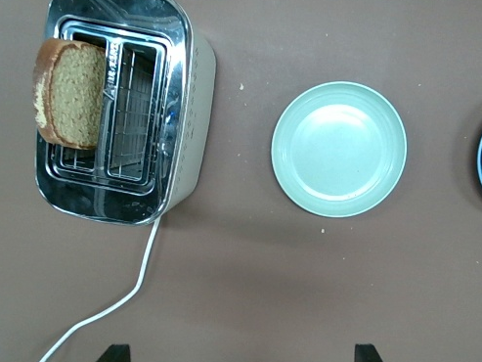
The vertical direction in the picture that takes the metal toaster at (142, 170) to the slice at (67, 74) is up.
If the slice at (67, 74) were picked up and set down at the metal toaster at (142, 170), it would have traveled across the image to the right.
